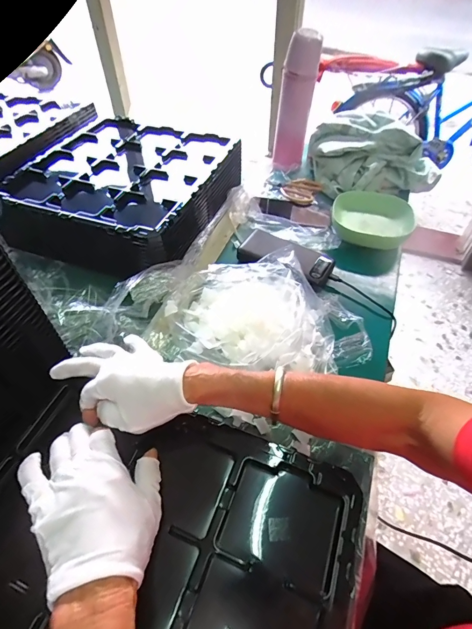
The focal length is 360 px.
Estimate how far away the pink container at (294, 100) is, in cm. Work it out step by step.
Opposite edges: (307, 28), (284, 171)
True size: about 29.0 cm
Size in pixels = sqrt((307 - 284)^2 + (171 - 28)^2) = 145 px
Distance = focal length * true size / size in pixels = 360 * 29.0 / 145 = 72.0 cm
